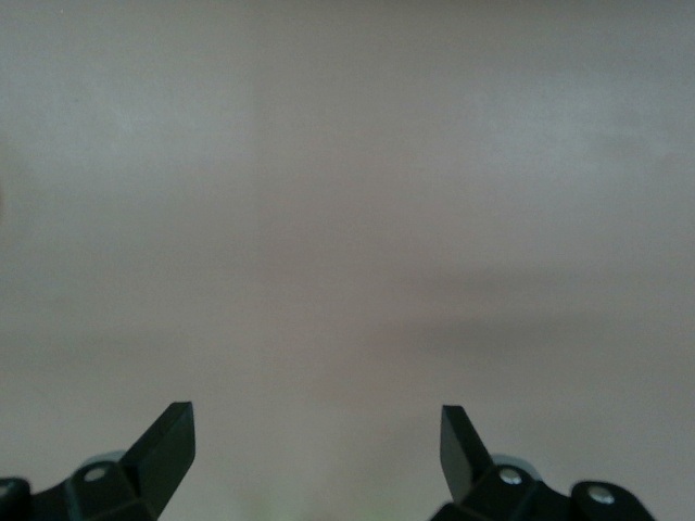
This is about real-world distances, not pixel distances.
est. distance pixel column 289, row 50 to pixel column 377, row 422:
532 millimetres
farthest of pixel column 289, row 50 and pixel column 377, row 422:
pixel column 377, row 422
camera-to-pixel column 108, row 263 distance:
559 millimetres
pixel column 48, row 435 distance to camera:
596 millimetres
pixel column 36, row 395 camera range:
584 millimetres
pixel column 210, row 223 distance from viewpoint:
558 millimetres
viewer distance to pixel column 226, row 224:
560 millimetres
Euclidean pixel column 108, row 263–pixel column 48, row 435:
273 millimetres
